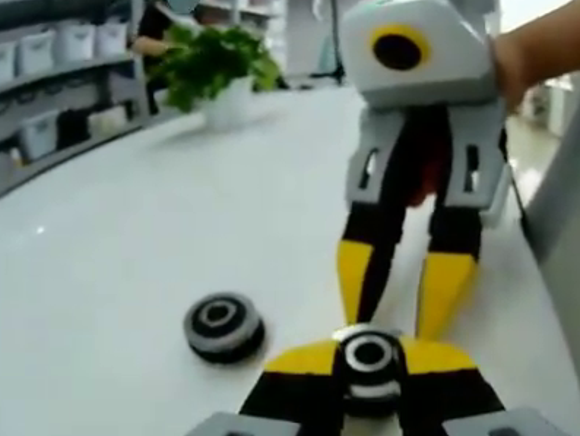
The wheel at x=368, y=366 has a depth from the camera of 11.3 cm.
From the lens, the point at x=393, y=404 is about 10.4 cm away.
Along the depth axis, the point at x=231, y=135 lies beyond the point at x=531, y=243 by 49.7 cm.
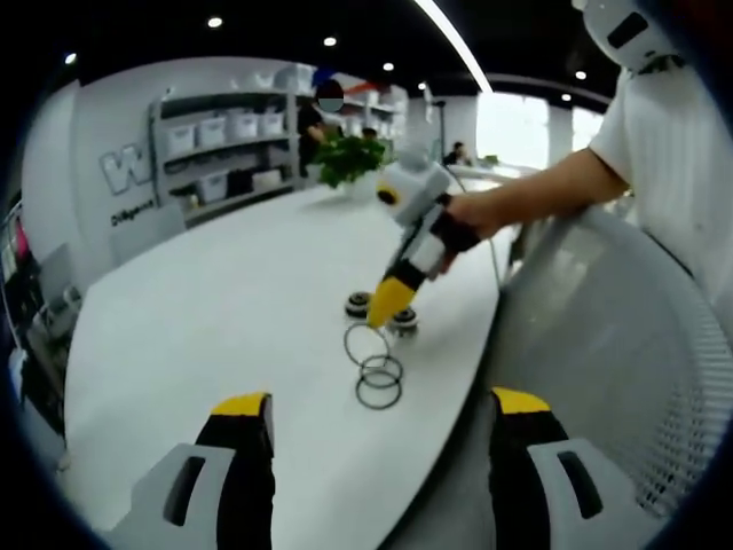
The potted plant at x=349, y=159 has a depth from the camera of 82.7 cm.
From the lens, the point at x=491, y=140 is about 403.4 cm away.
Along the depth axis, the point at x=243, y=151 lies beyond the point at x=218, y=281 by 181.7 cm.
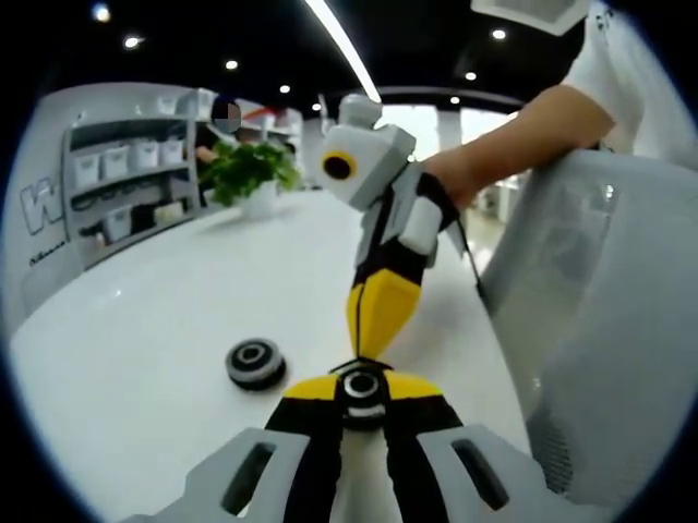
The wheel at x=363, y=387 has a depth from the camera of 11.9 cm.
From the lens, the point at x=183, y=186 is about 217.7 cm away.
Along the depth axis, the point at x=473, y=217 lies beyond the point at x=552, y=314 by 409.3 cm.
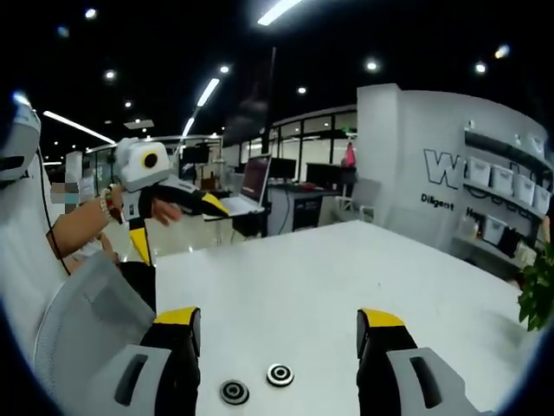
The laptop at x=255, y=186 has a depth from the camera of 84.2 cm.
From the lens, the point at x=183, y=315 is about 12.1 cm away.
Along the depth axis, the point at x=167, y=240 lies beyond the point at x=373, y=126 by 32.7 cm.
